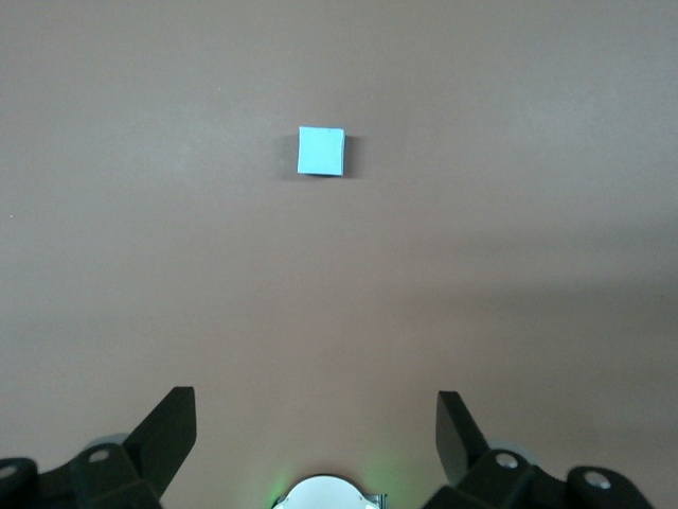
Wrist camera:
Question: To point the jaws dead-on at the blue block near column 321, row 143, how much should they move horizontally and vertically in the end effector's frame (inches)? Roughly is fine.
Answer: left by 1 inch, then up by 7 inches

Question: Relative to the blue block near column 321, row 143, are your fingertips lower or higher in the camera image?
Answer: lower

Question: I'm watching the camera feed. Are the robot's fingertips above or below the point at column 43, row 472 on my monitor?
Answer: above

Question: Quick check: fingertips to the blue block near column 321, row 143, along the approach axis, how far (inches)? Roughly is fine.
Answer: 16 inches

